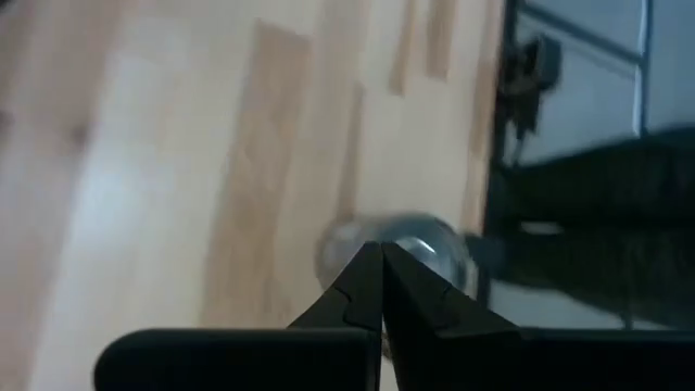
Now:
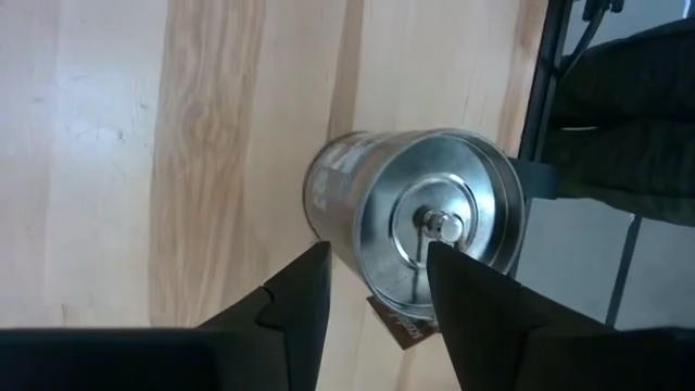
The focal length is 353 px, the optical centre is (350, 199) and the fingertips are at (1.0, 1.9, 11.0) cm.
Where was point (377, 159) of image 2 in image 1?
[371, 233]
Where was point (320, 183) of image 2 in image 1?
[331, 249]
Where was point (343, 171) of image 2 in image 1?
[350, 237]
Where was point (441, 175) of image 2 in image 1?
[411, 238]
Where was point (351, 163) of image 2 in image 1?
[353, 236]
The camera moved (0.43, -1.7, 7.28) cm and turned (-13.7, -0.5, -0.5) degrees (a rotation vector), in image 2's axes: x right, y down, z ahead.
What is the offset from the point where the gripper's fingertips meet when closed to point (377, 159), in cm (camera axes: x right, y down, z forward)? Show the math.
Match in image 1: (371, 233)
Lens distortion: small, but the parallax is too slight for a reliable depth
Depth ~ 13.3 cm
Right of the camera = (x - centre x) * depth / focal length = (377 - 350) * 13.3 / 353 = 1.0 cm
Down from the camera = (y - centre y) * depth / focal length = (159 - 199) * 13.3 / 353 = -1.5 cm
From the fingertips = (right, down, depth) - fingertips = (1.0, -1.5, 13.3) - (1.0, 1.9, 11.0) = (0.0, -3.4, 2.3) cm
If I closed now, would that point be between the fingertips? no
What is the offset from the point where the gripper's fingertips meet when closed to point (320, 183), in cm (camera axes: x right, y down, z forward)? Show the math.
Match in image 1: (331, 249)
Lens distortion: small
Corrected for the turn = (331, 249) rotated by (13.7, 0.5, 0.5) degrees = (334, 164)
Parallax in y = 164 - 183 = -19 px
Pixels from centre = 164 - 199 = -35 px
Depth = (focal length * move down - pixels from centre * move ahead) / parallax = (353 * (-1.7) - (-35) * 7.28) / (-19) = (-600.1 - (-254.8)) / (-19) = -345.3 / (-19) = 18.2 cm
Right of the camera = (x - centre x) * depth / focal length = (320 - 350) * 18.2 / 353 = -1.5 cm
Down from the camera = (y - centre y) * depth / focal length = (183 - 199) * 18.2 / 353 = -0.8 cm
From the fingertips = (right, down, depth) - fingertips = (-1.5, -0.8, 18.2) - (1.0, 1.9, 11.0) = (-2.5, -2.7, 7.2) cm
If I closed now, would that point be between the fingertips? no
